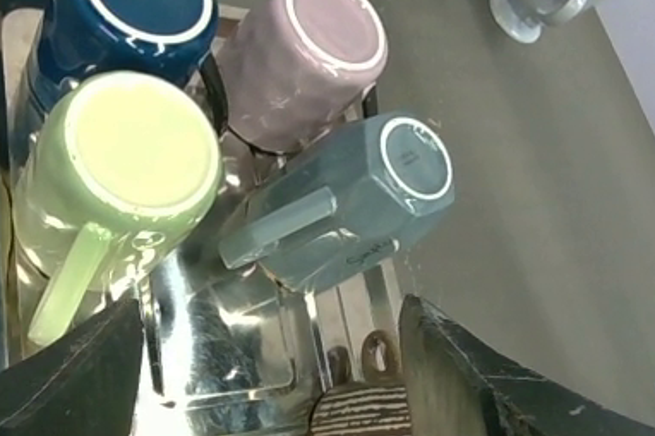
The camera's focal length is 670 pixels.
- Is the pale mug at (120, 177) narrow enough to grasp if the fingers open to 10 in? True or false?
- true
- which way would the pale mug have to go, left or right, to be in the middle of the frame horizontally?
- right
